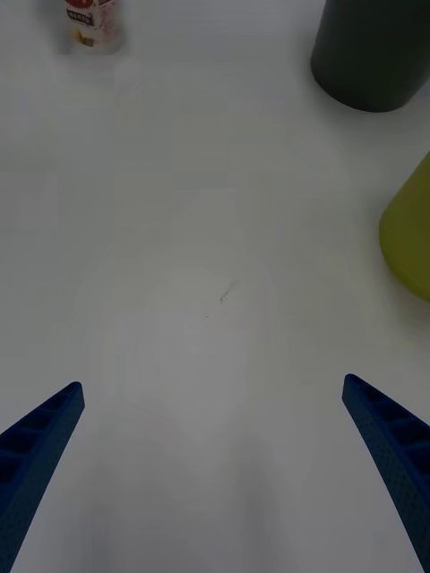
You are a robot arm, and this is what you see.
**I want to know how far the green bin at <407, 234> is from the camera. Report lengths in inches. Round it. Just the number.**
14

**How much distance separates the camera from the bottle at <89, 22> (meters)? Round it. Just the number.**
0.42

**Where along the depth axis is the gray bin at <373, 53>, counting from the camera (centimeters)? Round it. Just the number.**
42

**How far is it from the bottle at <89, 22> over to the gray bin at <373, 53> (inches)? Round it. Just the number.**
13

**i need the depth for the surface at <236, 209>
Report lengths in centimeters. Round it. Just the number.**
40

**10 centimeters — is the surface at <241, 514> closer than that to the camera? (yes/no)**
No

